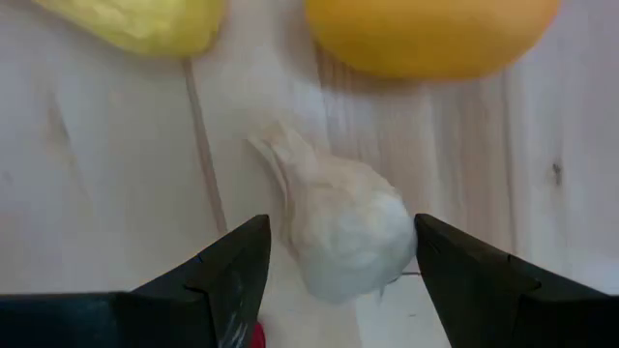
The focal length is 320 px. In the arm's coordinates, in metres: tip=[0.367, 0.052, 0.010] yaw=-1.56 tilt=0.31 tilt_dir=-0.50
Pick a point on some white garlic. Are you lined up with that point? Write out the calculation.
White garlic: pixel (344, 227)
Where the gripper would land: (344, 229)
Gap right in the image ≈ -0.004 m
Gap up in the image ≈ 0.004 m
Image right, in the arm's axes = (cos(yaw), sin(yaw)) = (cos(-1.56), sin(-1.56)) = (0.011, -1.000)
Image up, in the arm's axes = (-sin(yaw), cos(yaw)) = (1.000, 0.011)
Move = gap right × image right + gap up × image up = -0.004 × (0.011, -1.000) + 0.004 × (1.000, 0.011) = (0.004, 0.004) m
Goal = tip + move = (0.367, 0.052) + (0.004, 0.004) = (0.371, 0.056) m
Length of the move = √(0.004² + 0.004²) = 0.006 m
Lined up (within 0.02 m)? 0.006 < 0.02, so yes
